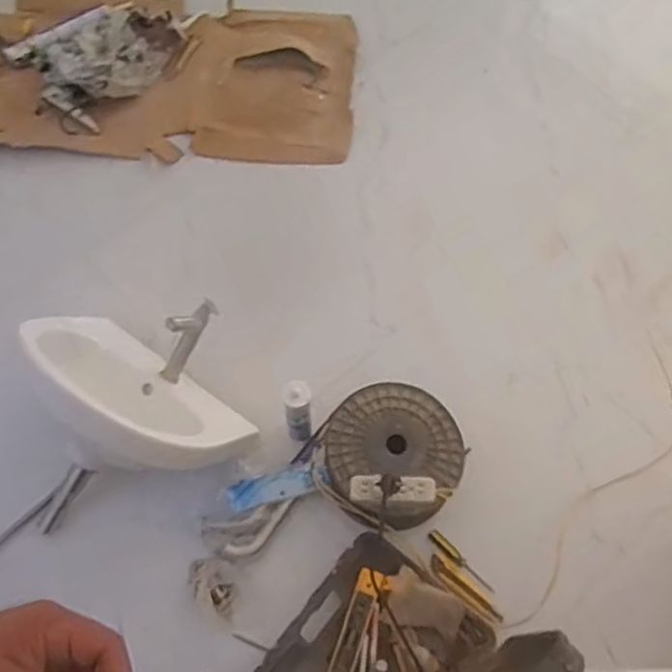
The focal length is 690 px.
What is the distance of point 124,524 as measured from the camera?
130.4 cm

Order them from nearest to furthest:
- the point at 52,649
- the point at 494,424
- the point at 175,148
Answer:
the point at 52,649 → the point at 494,424 → the point at 175,148

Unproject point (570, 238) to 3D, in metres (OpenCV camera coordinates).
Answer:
(0.620, -0.260, 1.841)

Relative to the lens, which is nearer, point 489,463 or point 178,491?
point 178,491

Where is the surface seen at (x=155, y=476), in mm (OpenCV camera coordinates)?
(-338, 264, 1304)

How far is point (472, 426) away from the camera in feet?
4.96

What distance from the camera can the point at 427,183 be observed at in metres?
1.73

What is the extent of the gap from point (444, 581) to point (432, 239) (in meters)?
0.79

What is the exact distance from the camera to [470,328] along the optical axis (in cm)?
157.8

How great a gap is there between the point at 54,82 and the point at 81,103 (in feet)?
0.26

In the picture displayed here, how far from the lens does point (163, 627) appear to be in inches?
48.77

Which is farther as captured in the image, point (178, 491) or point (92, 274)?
point (92, 274)

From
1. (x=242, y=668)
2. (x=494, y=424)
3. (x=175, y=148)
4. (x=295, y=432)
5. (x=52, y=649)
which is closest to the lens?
(x=52, y=649)

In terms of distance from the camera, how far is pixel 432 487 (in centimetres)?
118.4

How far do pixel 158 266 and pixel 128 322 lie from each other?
0.536 ft

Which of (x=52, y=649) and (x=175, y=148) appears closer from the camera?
(x=52, y=649)

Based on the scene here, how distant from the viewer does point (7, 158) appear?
72.07 inches

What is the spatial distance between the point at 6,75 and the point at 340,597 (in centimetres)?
166.2

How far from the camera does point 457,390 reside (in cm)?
153.9

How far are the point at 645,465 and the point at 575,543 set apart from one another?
0.709ft

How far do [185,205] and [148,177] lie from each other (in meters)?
0.11

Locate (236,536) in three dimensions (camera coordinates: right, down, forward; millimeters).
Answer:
(-185, 371, 1285)

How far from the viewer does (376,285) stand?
160.0cm
